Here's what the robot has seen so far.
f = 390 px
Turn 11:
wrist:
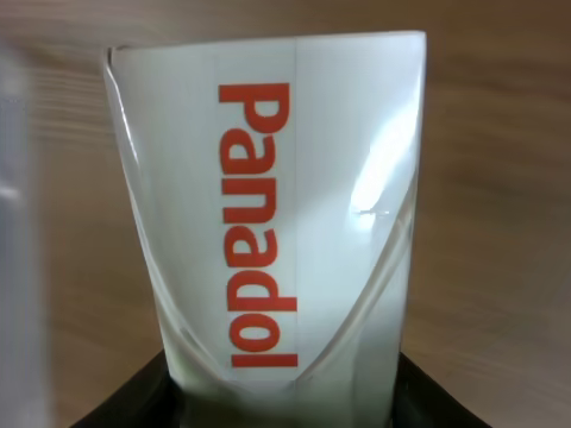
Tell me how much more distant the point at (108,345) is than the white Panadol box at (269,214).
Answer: approximately 16.8 centimeters
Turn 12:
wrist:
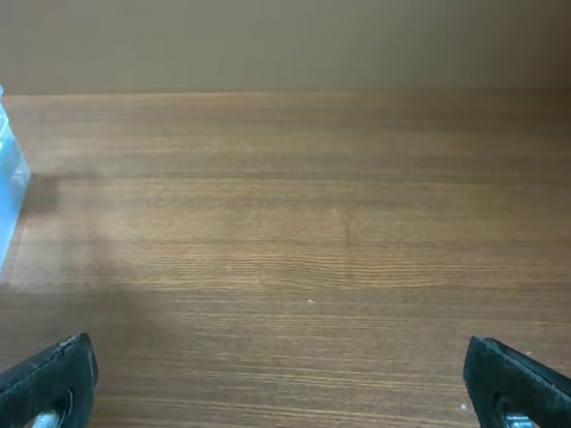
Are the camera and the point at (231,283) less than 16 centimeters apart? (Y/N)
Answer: N
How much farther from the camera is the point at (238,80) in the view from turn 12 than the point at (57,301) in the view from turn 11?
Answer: 35.3 centimeters
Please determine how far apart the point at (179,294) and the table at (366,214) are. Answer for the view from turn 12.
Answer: approximately 18.4 centimeters
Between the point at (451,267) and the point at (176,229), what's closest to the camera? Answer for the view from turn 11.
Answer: the point at (176,229)
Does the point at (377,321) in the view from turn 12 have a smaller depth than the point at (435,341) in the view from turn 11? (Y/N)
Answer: N
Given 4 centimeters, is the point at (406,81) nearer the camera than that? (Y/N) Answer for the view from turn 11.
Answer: N
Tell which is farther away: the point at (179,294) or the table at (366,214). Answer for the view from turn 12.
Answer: the table at (366,214)
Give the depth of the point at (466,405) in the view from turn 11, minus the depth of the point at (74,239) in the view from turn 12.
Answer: -17.5 centimeters
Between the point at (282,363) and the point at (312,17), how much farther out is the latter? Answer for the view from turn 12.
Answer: approximately 27.5 centimeters
